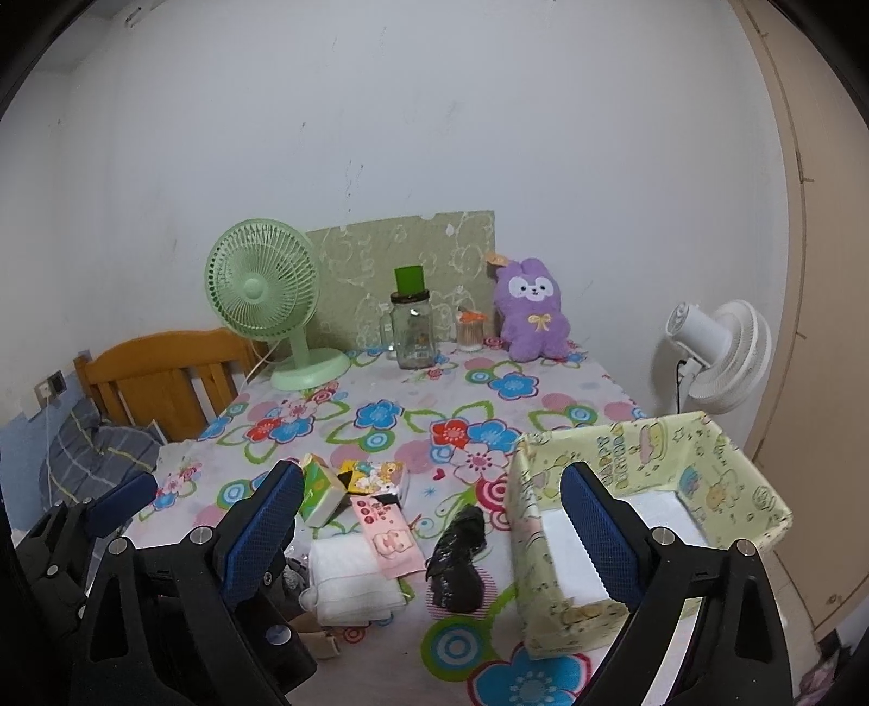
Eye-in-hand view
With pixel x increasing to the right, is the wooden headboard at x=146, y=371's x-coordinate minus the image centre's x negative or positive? negative
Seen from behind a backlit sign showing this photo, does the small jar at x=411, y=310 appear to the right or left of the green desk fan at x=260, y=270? left
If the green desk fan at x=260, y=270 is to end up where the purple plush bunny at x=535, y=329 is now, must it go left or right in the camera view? right
